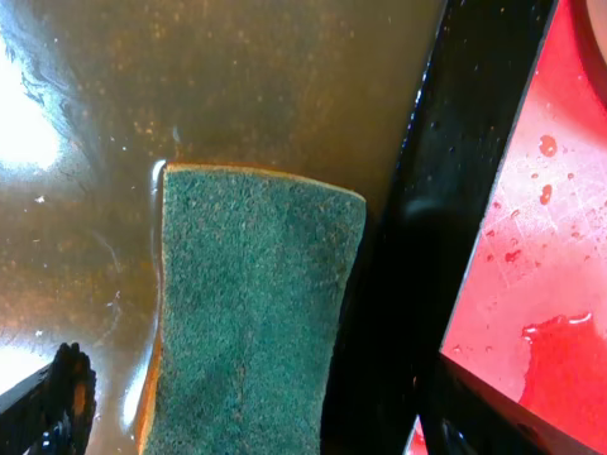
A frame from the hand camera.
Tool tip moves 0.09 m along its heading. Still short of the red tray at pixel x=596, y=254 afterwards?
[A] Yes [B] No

B

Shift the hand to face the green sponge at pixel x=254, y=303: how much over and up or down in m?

Right by 0.001 m, up by 0.009 m

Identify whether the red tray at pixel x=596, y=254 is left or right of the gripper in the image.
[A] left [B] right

B

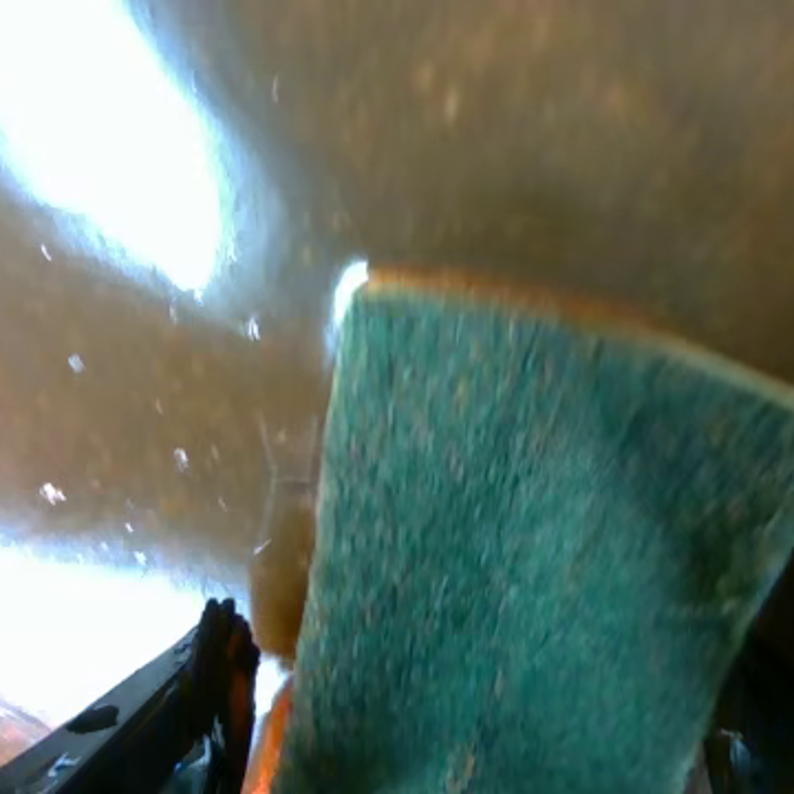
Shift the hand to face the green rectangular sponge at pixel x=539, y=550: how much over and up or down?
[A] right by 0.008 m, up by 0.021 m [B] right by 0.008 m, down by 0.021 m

A

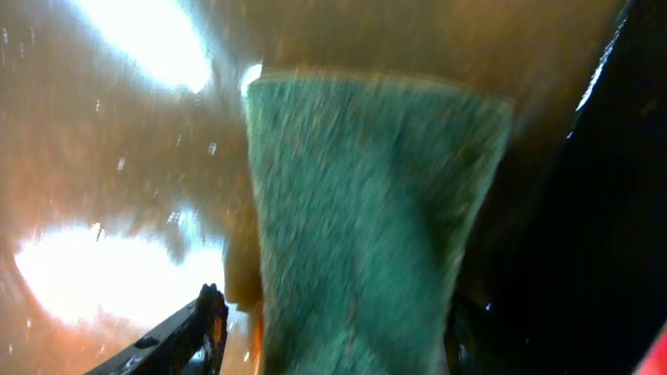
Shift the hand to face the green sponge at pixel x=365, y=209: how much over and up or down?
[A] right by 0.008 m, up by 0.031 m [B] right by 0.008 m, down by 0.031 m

A

